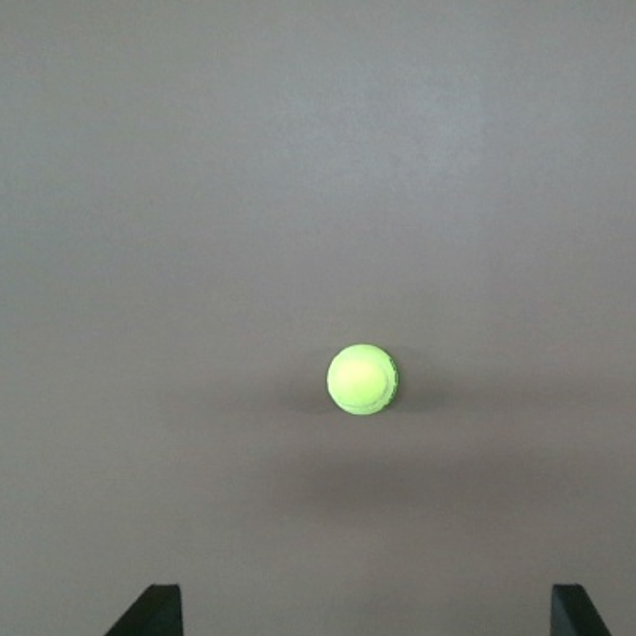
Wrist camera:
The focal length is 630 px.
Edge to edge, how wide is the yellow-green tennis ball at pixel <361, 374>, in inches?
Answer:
The yellow-green tennis ball at pixel <361, 374>: about 2.5 in.
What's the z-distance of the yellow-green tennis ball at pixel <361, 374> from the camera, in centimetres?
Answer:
Looks like 57.6 cm.
